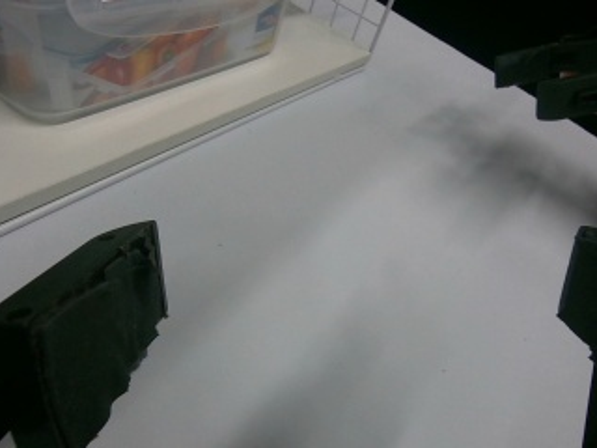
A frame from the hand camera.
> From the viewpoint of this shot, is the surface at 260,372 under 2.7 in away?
no
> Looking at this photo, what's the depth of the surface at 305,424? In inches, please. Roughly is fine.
approx. 6 in
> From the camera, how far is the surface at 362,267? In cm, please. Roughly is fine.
approx. 21 cm
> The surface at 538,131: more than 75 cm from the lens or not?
no
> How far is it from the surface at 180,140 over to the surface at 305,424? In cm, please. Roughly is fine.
approx. 16 cm
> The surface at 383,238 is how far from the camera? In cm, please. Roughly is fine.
approx. 23 cm
